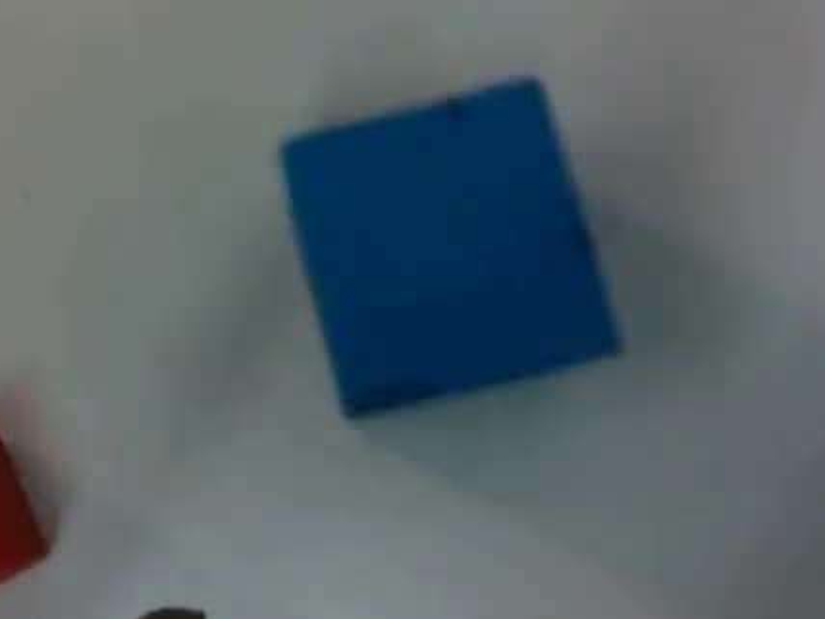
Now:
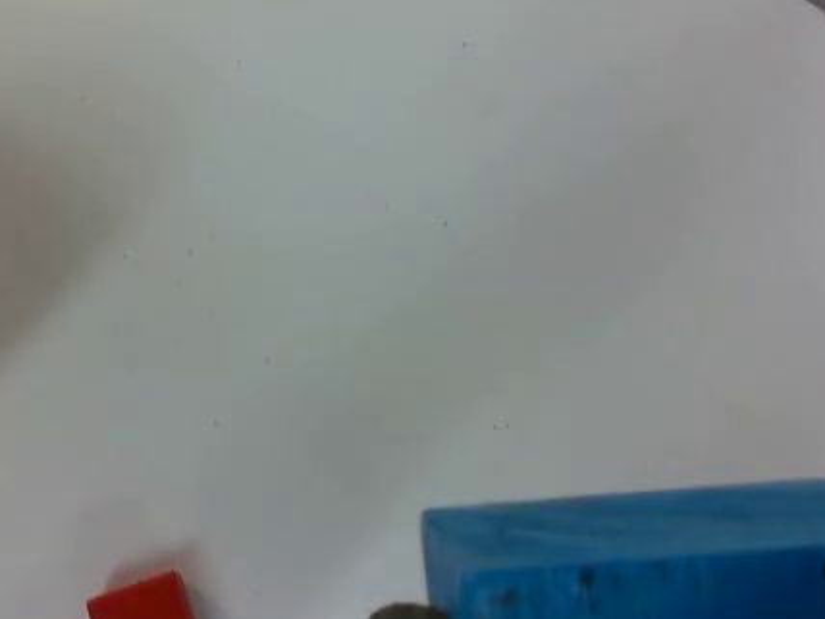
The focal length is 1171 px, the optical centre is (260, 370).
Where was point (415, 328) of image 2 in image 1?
[320, 18]
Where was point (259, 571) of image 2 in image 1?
[116, 418]
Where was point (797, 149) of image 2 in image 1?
out of view
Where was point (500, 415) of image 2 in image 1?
hidden
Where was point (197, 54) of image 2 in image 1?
out of view
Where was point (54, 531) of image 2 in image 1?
out of view
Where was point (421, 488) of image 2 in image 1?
hidden
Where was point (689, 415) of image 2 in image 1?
[756, 102]
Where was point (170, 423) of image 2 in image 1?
out of view
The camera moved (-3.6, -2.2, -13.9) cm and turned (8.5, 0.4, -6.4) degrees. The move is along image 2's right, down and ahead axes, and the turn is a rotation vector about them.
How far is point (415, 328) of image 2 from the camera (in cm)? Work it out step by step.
Same point in image 1: (320, 18)
Lens distortion: small
Corrected for the turn = (320, 18) rotated by (-8.5, -0.4, 6.4) degrees = (338, 208)
Shift in y = 208 - 328 = -120 px
Pixels from centre = 208 - 370 = -162 px
Depth = (focal length * move down - pixels from centre * move ahead) / shift = (1171 * (-2.2) - (-162) * (-13.9)) / (-120) = (-2576.2 - 2251.8) / (-120) = -4828 / (-120) = 40.2 cm
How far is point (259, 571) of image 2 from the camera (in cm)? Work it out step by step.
Same point in image 1: (116, 418)
Lens distortion: small
Corrected for the turn = (116, 418) rotated by (-8.5, -0.4, 6.4) degrees = (91, 577)
Shift in x = 91 - 259 = -168 px
Pixels from centre = 91 - 260 = -169 px
Depth = (focal length * move right - pixels from centre * move ahead) / shift = (1171 * (-3.6) - (-169) * (-13.9)) / (-168) = (-4215.6 - 2349.1) / (-168) = -6564.7 / (-168) = 39.1 cm
